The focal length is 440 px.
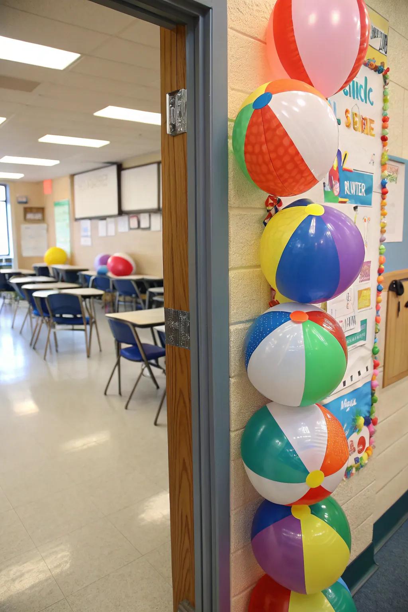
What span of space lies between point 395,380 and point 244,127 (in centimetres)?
165

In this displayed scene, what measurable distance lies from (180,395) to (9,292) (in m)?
8.94

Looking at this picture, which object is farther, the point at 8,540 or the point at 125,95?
the point at 125,95

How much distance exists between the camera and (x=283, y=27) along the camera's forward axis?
1.21 meters

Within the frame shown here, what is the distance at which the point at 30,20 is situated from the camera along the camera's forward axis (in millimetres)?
2939

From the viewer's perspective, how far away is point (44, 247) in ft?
39.7

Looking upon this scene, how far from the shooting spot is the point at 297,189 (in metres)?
1.19

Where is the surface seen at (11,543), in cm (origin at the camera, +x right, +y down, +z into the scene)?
(-96, 119, 222)

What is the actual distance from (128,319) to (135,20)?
7.20 ft

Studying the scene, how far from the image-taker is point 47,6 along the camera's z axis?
108 inches

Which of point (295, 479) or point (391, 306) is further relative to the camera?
point (391, 306)

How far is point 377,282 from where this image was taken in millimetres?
1923

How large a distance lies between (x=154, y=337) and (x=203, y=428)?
3150 millimetres

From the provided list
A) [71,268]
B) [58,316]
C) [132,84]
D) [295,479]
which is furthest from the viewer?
[71,268]

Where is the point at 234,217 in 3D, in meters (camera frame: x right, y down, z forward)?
(0.09, -0.26, 1.32)

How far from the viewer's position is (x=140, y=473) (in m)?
2.86

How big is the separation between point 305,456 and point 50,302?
4.73 metres

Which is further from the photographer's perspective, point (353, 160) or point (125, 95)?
point (125, 95)

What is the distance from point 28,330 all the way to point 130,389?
3506 millimetres

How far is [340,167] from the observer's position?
1644mm

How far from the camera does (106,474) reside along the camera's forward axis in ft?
9.34

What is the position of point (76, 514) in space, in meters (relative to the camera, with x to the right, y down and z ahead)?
(-0.70, 1.15, 2.45)

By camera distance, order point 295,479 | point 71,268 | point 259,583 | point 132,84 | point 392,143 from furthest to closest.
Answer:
point 71,268
point 132,84
point 392,143
point 259,583
point 295,479
